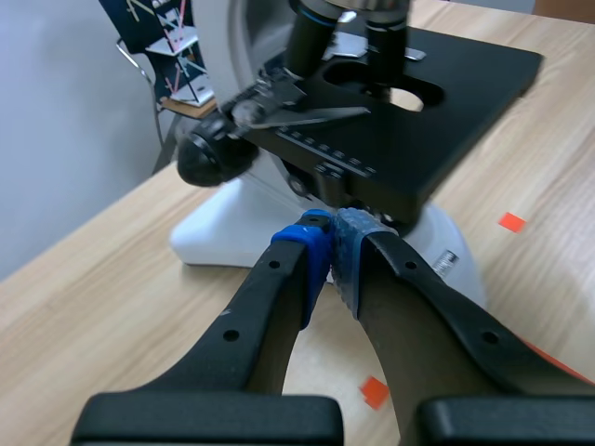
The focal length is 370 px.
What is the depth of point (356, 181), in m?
0.176
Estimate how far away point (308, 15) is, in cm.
17.5
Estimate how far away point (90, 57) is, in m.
1.206
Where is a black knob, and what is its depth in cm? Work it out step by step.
Location: (211, 158)
Opposite edges: (189, 134), (234, 177)
Size in pixels = √((234 − 189)² + (177 − 134)²) = 62 px
Physical size ≈ 4.7 cm
Distance = focal length × physical size / size in pixels = 370 × 4.7 / 62 = 28.0 cm
